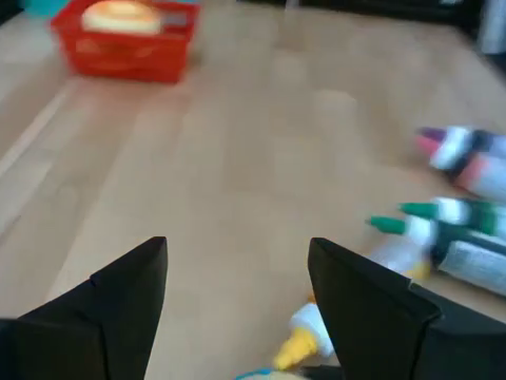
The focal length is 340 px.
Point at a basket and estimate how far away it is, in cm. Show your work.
Pixel: (147, 58)
Opposite edges: (58, 37), (188, 42)
Span in the image = √((188 − 58)² + (42 − 37)²) = 130 px
Physical span ≈ 13.7 cm
Distance = focal length × physical span / span in the image = 340 × 13.7 / 130 = 35.8 cm
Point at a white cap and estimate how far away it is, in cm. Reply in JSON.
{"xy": [451, 149], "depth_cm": 31.0}
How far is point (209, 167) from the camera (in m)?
0.308
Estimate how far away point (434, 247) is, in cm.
23.7
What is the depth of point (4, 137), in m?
0.313
